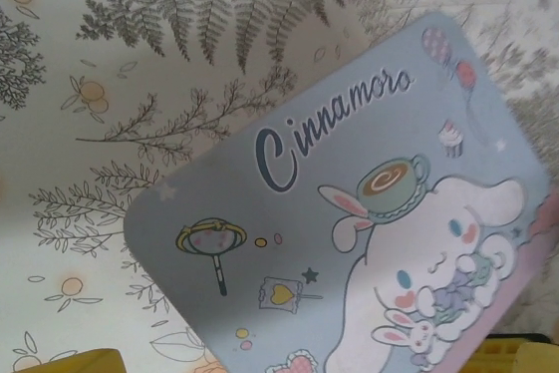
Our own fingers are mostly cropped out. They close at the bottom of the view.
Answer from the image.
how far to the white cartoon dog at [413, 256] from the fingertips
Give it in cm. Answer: 7.7
